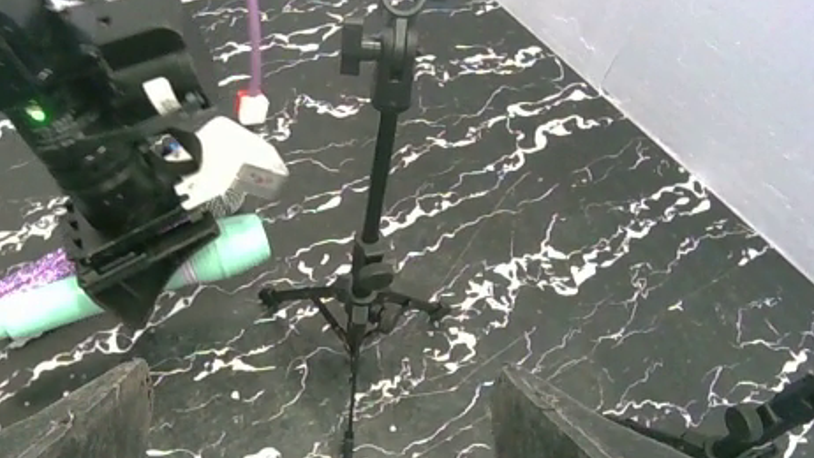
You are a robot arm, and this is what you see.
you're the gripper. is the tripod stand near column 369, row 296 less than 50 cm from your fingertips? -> yes
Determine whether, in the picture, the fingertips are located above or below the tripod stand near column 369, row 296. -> below
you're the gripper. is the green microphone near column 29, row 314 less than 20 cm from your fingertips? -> no
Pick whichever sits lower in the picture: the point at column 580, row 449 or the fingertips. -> the point at column 580, row 449
